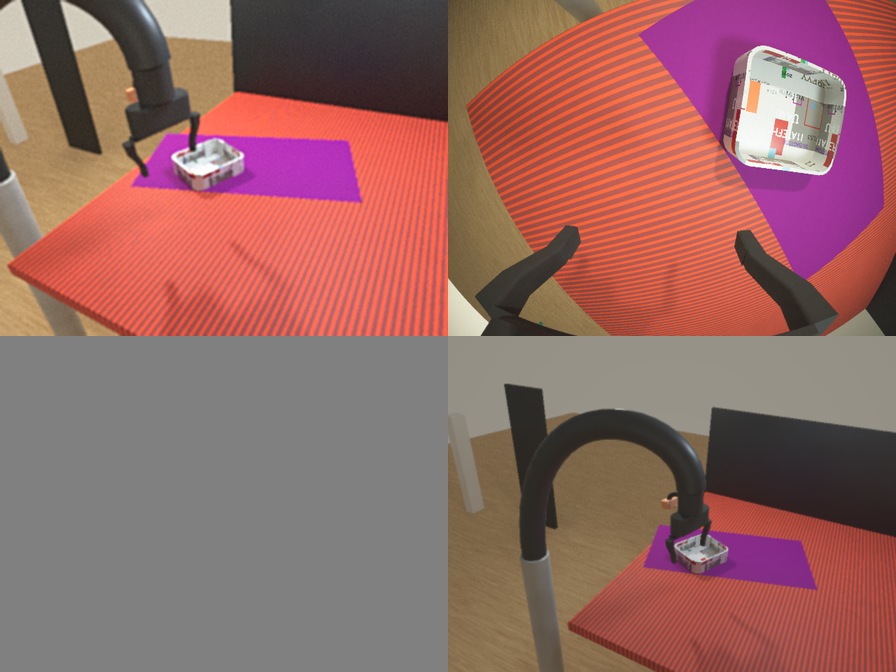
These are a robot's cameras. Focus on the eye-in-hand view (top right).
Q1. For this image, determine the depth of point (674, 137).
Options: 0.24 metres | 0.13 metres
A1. 0.24 metres

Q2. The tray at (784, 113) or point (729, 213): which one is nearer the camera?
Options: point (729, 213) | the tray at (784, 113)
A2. the tray at (784, 113)

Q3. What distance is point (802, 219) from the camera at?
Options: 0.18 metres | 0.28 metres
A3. 0.28 metres

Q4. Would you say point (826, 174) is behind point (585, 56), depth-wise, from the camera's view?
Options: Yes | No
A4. Yes

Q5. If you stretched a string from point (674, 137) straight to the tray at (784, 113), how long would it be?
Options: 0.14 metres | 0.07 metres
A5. 0.14 metres

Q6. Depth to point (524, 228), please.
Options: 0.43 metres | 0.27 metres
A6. 0.27 metres

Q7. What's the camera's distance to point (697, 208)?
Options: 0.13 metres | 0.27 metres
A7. 0.27 metres

